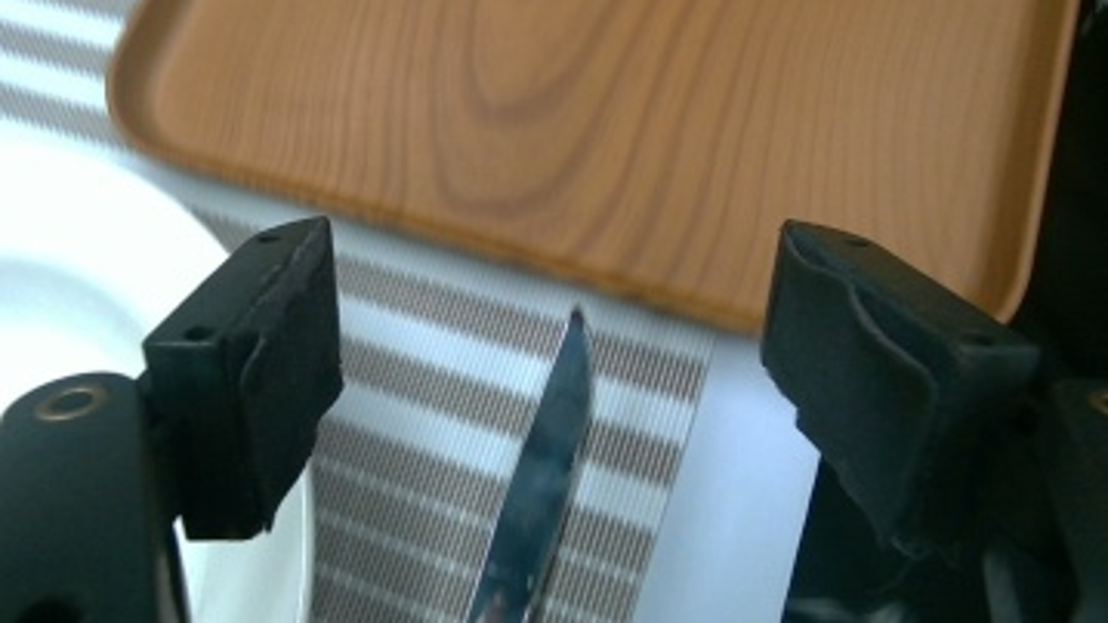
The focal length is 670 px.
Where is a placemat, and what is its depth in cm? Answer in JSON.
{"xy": [439, 430], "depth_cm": 17.9}
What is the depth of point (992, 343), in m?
0.071
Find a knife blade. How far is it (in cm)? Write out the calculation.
Location: (541, 488)
Edge pixels: (509, 481), (568, 500)
Apparent span = √((568 − 509)² + (500 − 481)²) = 62 px
Actual span ≈ 1.5 cm
Depth = focal length × actual span / apparent span = 670 × 1.5 / 62 = 16.2 cm
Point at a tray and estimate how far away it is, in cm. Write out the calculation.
Location: (624, 90)
Edge pixels: (118, 126), (1053, 126)
Apparent span = 1053 − 118 = 935 px
Actual span ≈ 26.1 cm
Depth = focal length × actual span / apparent span = 670 × 26.1 / 935 = 18.7 cm
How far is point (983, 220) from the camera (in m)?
0.171
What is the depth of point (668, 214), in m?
0.183
